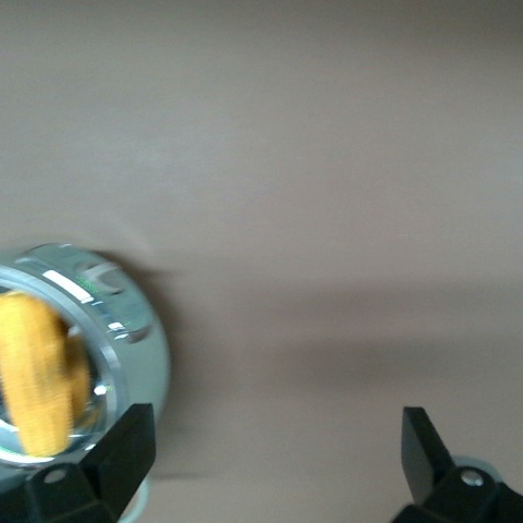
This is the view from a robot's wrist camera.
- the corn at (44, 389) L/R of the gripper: left
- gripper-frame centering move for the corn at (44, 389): left 221 mm, down 75 mm
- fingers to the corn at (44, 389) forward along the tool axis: 199 mm
